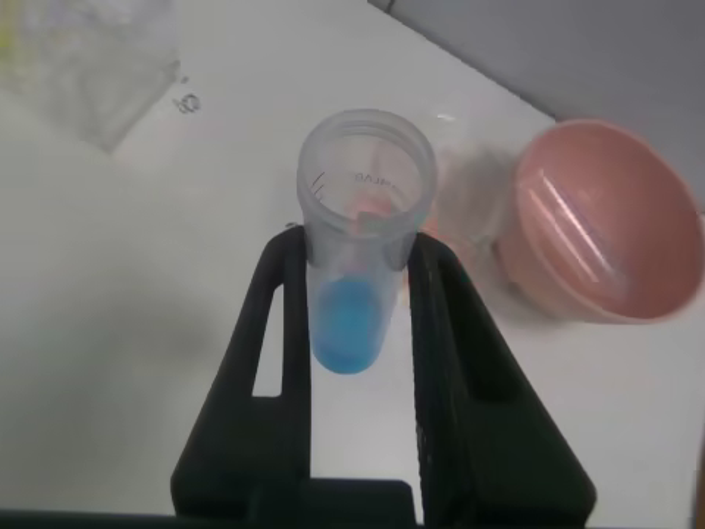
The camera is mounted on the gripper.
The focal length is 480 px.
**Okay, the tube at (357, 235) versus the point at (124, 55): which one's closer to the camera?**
The nearer one is the tube at (357, 235).

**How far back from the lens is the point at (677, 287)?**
Close to 34.1cm.

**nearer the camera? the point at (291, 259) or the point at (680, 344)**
The point at (291, 259) sits closer.

